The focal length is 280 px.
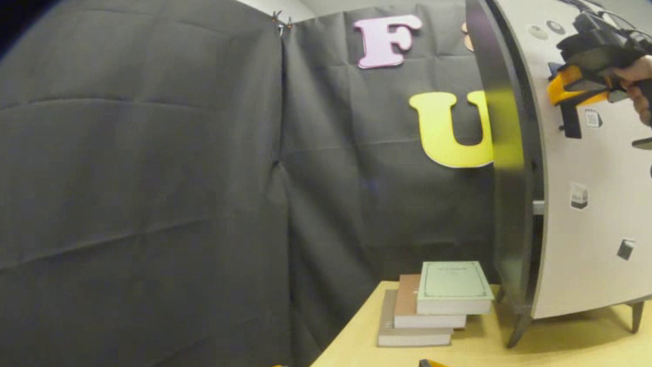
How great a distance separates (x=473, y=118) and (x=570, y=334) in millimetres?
822

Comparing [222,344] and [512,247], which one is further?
[222,344]

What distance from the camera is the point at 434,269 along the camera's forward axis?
2.369 ft

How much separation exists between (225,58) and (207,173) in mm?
502

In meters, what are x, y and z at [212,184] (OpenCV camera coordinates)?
(-0.349, -0.008, 0.807)

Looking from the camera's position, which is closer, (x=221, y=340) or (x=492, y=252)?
(x=221, y=340)

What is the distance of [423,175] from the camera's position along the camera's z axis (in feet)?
2.964

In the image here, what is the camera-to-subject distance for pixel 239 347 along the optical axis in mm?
727

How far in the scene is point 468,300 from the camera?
1.683 ft

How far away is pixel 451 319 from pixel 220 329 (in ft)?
2.206

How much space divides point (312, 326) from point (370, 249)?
0.485 m

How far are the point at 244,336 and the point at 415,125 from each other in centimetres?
100.4

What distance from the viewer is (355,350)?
521 millimetres

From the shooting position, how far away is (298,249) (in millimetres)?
1051

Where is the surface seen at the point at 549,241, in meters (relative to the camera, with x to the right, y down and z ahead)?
(0.376, 0.094, 0.348)

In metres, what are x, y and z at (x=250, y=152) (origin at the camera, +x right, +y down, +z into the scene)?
(-0.261, -0.129, 0.941)

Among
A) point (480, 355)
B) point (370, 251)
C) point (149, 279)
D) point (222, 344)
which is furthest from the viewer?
point (370, 251)

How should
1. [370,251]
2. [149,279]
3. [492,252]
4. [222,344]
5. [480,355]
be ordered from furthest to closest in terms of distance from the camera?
1. [370,251]
2. [492,252]
3. [222,344]
4. [149,279]
5. [480,355]

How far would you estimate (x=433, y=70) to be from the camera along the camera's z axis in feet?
3.091

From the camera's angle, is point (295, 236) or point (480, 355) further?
point (295, 236)

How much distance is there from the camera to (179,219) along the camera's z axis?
70.3 centimetres

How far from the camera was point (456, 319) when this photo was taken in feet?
1.696

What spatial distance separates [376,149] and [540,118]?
2.099ft
